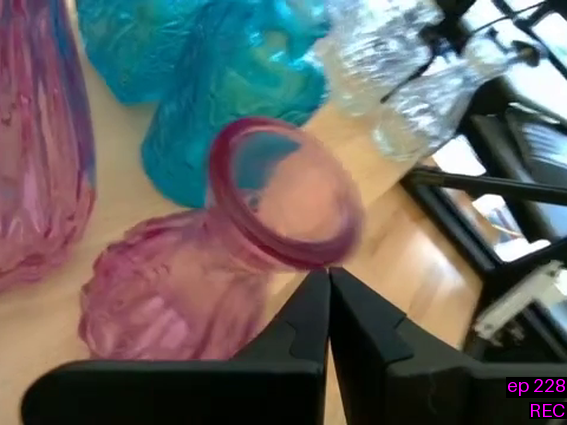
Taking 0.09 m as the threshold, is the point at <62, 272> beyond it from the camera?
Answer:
Yes.
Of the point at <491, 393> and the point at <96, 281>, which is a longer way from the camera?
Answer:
point at <96, 281>
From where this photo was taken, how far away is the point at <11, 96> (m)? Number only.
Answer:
0.110
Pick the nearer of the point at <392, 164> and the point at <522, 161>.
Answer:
point at <392, 164>
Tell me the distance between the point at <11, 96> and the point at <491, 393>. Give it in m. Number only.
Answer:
0.134
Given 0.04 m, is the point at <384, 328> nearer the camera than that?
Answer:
No.
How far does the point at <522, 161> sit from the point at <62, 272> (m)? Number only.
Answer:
0.900
